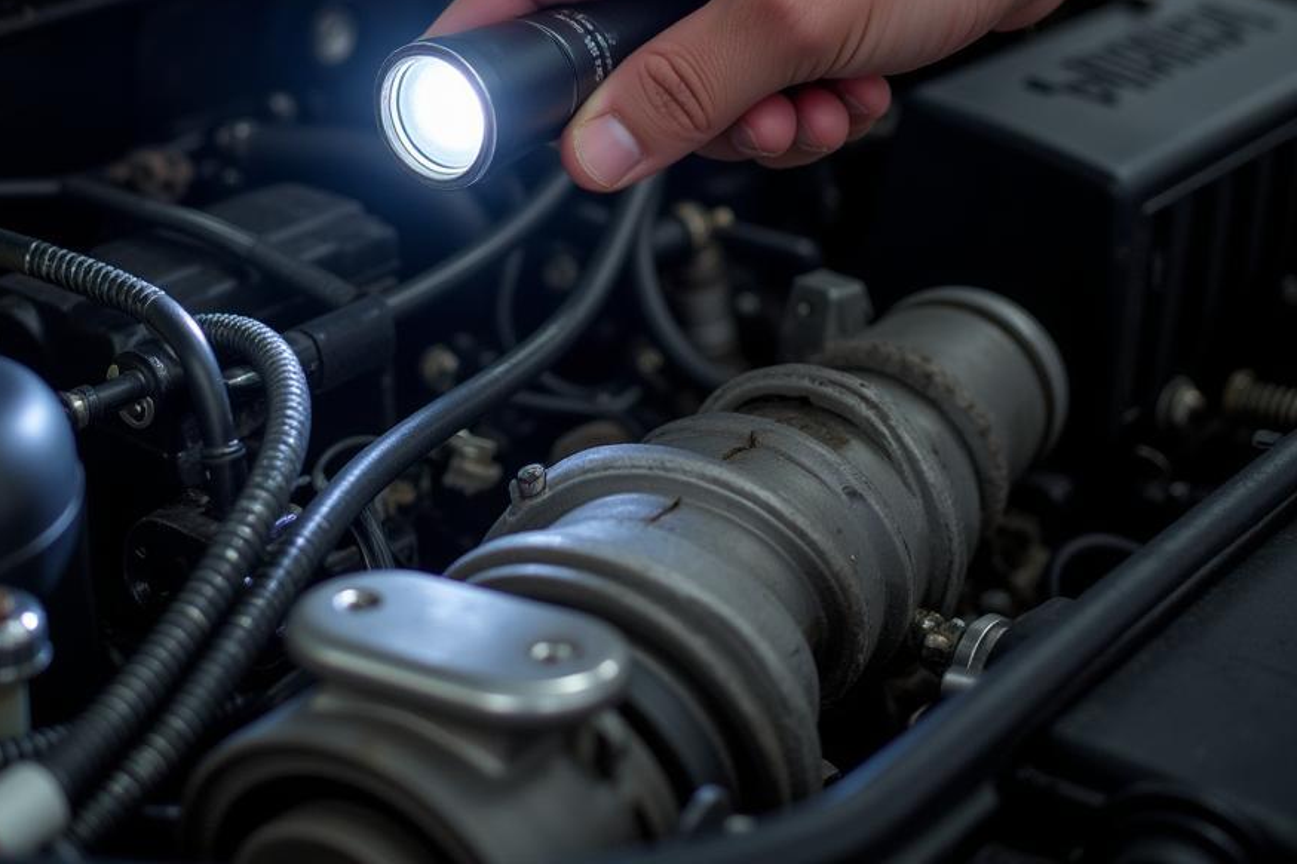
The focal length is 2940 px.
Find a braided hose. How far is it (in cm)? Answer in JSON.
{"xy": [143, 311], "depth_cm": 77.2}
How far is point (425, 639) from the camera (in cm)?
66.1
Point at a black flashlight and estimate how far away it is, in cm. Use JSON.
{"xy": [517, 79], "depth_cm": 80.9}
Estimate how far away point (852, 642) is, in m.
0.760
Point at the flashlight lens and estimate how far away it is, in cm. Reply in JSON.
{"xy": [434, 116], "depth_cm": 83.1}
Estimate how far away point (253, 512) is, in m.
0.723
